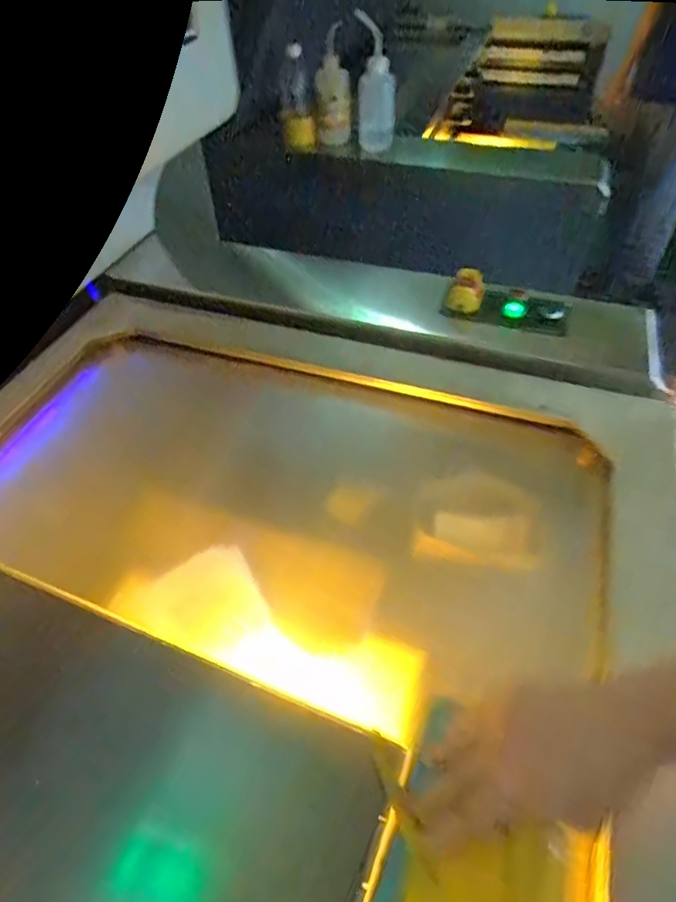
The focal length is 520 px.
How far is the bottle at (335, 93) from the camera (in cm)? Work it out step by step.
Edge pixels: (329, 29), (336, 150)
True size ~ 25.9 cm
Apparent size = sqrt((336 - 329)**2 + (150 - 29)**2) = 121 px
Distance from the camera = focal length * true size / apparent size = 520 * 25.9 / 121 = 111.3 cm
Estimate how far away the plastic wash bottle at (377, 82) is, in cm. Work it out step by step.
Edge pixels: (367, 14), (372, 156)
True size ~ 29.9 cm
Apparent size = sqrt((372 - 367)**2 + (156 - 14)**2) = 142 px
Distance from the camera = focal length * true size / apparent size = 520 * 29.9 / 142 = 109.5 cm
